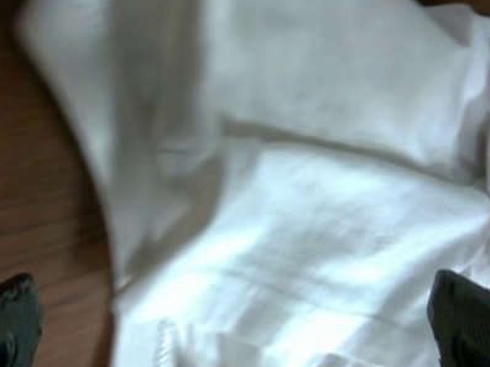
Input: Sideways distance, fingertips to the white fabric at (290, 106)? No need to be exact. Don't use digits.
Output: two centimetres to the right
Input: How far must the jaws travel forward to reach the level of the white fabric at (290, 106)? No need to be exact. Don't use digits.
Output: eight centimetres
Input: My camera shows the white fabric at (290, 106); should I move up or down in this frame to point straight at it?
Output: up
